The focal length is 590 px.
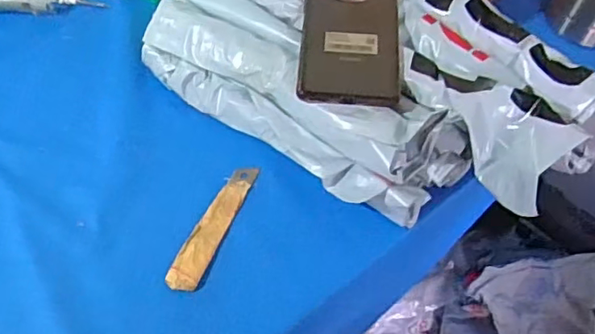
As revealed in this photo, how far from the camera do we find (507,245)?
38.06 inches

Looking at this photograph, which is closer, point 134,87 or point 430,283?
point 134,87

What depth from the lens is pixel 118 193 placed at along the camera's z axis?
44.6cm

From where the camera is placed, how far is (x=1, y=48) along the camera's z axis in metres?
0.518

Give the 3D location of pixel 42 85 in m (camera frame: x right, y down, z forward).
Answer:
(-0.224, -0.071, 0.499)

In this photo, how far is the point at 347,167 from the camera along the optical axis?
17.43 inches

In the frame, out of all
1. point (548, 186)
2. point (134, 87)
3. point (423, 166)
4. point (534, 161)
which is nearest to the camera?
point (534, 161)

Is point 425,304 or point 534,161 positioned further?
point 425,304

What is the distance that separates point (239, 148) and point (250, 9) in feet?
0.404

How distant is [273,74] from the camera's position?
46.3cm

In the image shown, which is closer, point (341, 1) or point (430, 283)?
point (341, 1)

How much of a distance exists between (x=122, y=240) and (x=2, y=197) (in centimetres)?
10.3

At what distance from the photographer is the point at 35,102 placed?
48.9 cm

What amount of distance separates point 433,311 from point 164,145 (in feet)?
2.288

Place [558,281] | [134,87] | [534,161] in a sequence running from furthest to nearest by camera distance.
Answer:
[558,281]
[134,87]
[534,161]

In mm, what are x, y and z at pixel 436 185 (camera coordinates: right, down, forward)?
(104, 13, 452)

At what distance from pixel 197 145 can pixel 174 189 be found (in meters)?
0.045

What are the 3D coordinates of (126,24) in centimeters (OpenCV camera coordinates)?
(-16.0, -13.4, 53.8)

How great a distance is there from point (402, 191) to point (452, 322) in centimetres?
60.7

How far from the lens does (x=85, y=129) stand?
0.479 metres

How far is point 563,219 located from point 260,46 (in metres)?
0.604

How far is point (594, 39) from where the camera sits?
0.586 meters

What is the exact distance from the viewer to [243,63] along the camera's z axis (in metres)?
0.470
